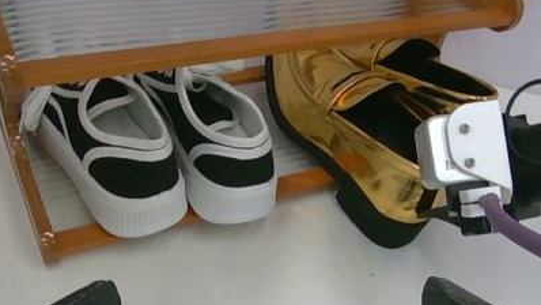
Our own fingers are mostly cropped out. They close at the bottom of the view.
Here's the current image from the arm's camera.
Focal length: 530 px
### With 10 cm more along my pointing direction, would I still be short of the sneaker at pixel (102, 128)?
Yes.

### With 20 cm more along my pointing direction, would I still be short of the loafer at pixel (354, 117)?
Yes.

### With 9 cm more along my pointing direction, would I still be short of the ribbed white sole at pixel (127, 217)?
Yes.

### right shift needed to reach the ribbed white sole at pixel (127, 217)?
No.

